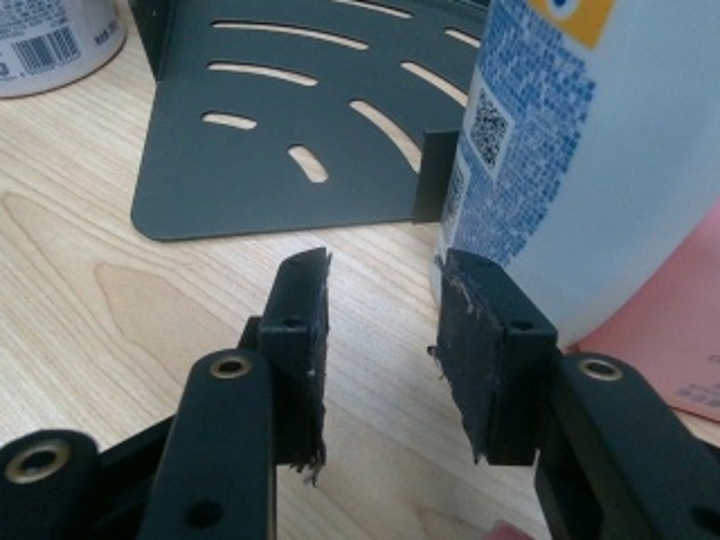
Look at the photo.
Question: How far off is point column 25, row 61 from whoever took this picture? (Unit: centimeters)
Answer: 20.9 cm

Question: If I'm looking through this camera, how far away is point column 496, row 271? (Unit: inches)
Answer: 3.5 in

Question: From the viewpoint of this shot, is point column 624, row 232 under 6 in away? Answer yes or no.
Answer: yes

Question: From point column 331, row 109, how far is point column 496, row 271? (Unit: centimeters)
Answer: 15.1 cm

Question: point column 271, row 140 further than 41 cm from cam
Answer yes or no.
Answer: no

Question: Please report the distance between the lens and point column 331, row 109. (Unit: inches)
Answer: 8.6 in

